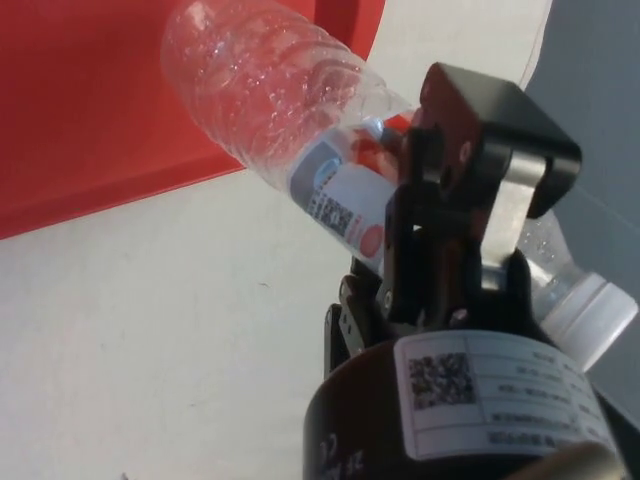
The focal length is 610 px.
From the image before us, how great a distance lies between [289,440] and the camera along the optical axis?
80.9cm

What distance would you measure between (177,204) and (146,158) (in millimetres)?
53

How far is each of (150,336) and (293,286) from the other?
0.143 m

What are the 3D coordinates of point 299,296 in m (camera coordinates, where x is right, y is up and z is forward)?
(-0.022, -0.046, 0.606)

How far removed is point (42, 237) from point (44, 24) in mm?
141

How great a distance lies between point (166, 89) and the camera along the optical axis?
1.217 ft

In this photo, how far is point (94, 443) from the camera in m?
0.567

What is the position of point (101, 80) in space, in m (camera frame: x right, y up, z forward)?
(-0.124, 0.096, 0.345)

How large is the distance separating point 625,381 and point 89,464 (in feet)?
3.400

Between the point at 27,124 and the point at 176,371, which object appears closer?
the point at 27,124

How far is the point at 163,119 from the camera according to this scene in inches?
15.10

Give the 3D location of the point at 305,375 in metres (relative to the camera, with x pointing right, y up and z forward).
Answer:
(-0.019, -0.147, 0.719)

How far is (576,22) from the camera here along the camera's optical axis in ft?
4.064

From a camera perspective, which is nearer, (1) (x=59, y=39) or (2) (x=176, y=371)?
(1) (x=59, y=39)

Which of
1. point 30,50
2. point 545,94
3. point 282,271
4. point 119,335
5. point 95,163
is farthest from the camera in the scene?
point 545,94

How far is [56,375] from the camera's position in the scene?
482mm

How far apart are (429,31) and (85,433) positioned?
45.2cm

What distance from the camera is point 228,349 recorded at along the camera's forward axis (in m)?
0.594

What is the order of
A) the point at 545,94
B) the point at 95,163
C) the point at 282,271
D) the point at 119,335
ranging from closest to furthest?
1. the point at 95,163
2. the point at 119,335
3. the point at 282,271
4. the point at 545,94

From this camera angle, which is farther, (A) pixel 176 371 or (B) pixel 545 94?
(B) pixel 545 94

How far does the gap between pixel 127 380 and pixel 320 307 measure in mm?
205

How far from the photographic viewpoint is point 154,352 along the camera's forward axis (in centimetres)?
53.3

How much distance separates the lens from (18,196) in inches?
14.26
